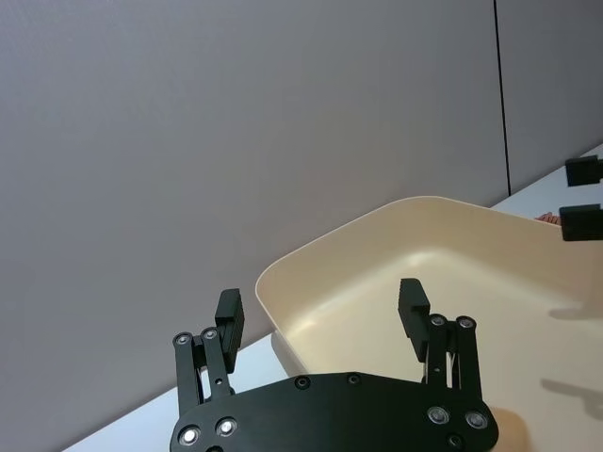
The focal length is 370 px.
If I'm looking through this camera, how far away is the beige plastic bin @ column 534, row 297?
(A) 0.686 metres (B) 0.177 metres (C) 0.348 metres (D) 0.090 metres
C
